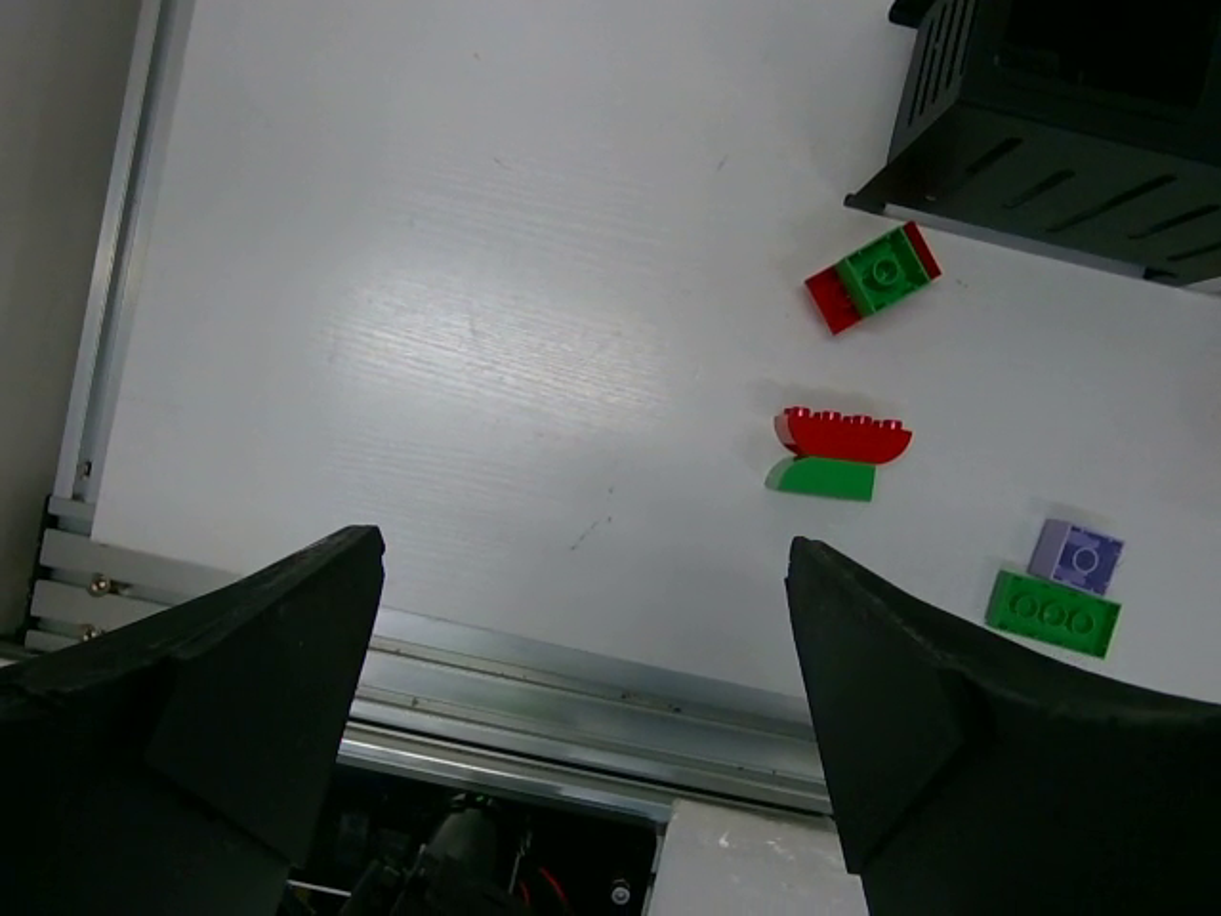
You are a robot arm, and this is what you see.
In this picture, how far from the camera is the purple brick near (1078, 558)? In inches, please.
Depth: 15.3 in.
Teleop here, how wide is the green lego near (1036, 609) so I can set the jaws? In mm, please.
30 mm wide.
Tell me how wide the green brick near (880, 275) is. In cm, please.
Roughly 3.7 cm.
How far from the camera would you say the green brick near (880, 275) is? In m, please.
Its depth is about 0.373 m.
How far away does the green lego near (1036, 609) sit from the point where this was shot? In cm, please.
Around 39.7 cm.
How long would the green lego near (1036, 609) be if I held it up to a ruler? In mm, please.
Probably 68 mm.
